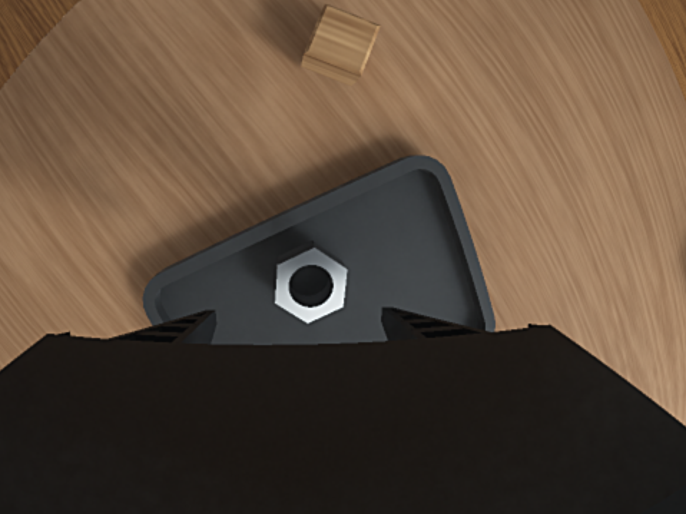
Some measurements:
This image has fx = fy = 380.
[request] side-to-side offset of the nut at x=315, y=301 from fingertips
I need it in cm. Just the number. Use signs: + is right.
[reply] 0.9
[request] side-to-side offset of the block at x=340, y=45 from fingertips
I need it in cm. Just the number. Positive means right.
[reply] 1.8
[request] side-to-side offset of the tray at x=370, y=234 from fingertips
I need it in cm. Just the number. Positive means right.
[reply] 3.6
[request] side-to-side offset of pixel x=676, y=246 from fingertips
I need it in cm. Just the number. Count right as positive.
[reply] 31.3
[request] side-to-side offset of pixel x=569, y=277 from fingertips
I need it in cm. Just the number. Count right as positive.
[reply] 17.5
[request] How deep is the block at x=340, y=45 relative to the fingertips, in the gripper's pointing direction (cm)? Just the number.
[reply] 2.5
